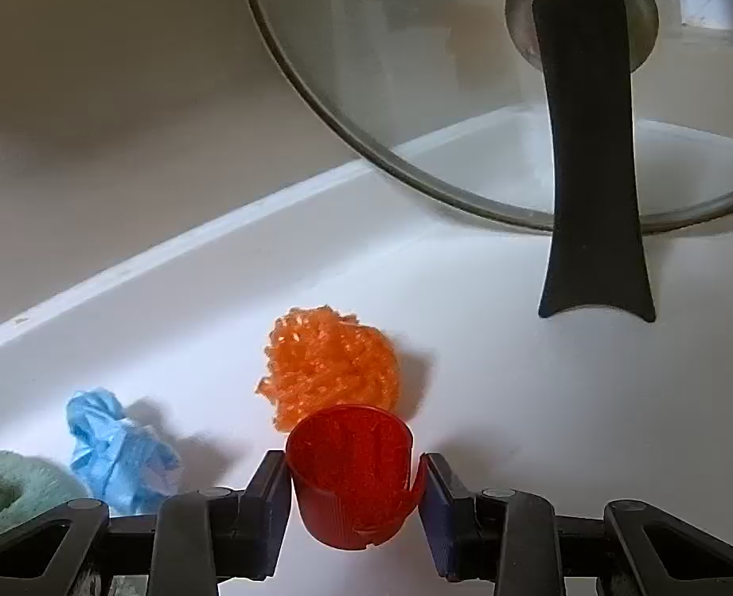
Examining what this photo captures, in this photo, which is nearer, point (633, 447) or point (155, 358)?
point (633, 447)

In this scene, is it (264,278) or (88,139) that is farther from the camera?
(264,278)

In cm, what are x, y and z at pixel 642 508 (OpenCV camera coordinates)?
(4.4, 3.3, 8.3)

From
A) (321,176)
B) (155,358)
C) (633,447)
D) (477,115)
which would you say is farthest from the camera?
(477,115)

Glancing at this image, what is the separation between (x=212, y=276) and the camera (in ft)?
1.10

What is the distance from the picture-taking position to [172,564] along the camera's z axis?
0.07 metres

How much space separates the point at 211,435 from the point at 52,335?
4.31 inches

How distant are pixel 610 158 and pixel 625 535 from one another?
0.19 metres

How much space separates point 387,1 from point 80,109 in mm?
201

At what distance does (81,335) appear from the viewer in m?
0.30

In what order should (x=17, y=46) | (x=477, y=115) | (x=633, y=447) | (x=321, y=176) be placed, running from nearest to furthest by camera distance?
(x=633, y=447) < (x=17, y=46) < (x=321, y=176) < (x=477, y=115)

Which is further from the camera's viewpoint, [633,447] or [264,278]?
[264,278]

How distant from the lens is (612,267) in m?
0.27

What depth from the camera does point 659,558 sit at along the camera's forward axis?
0.07 metres

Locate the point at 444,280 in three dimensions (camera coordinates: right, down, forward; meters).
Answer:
(0.045, -0.010, 0.347)

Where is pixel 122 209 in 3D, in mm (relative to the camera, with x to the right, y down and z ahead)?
(-133, -50, 306)

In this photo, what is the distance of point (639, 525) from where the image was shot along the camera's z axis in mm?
78

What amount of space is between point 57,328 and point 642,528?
299 mm

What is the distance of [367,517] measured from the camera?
0.14m

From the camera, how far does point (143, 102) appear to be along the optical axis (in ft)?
0.96

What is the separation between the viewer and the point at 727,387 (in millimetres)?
223

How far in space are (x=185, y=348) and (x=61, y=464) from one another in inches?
3.98

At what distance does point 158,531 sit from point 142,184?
265mm
